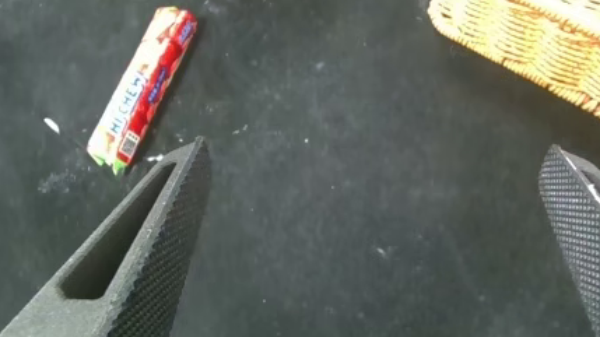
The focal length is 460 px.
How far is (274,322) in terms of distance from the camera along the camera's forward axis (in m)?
0.268

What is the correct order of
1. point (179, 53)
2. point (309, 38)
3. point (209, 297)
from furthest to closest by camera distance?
point (179, 53)
point (309, 38)
point (209, 297)

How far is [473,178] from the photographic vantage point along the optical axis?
26.3 cm

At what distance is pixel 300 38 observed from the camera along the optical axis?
0.340 meters

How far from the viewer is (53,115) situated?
38.3 cm

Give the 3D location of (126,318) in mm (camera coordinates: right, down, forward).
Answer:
(-31, 27, 83)

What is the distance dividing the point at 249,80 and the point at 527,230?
0.214 metres

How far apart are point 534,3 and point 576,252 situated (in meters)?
0.166

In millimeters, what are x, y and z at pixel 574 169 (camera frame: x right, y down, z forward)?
(69, 0, 109)

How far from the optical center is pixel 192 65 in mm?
362

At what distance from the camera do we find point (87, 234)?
0.330 metres

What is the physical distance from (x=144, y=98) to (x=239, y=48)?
79 mm

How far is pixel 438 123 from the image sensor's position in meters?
0.283

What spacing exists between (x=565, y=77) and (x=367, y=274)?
164 millimetres

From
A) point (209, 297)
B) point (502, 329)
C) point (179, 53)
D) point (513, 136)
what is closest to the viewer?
point (502, 329)

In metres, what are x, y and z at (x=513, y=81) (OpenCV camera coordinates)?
(0.136, -0.055, 0.278)

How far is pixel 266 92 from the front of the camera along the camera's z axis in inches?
13.05

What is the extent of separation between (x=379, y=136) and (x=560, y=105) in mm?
111

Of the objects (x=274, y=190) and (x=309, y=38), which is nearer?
(x=274, y=190)

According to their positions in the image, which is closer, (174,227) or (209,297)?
(174,227)

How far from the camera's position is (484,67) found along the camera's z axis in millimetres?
288

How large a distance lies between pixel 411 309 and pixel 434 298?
0.014 m

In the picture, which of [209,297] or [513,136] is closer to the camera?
[513,136]
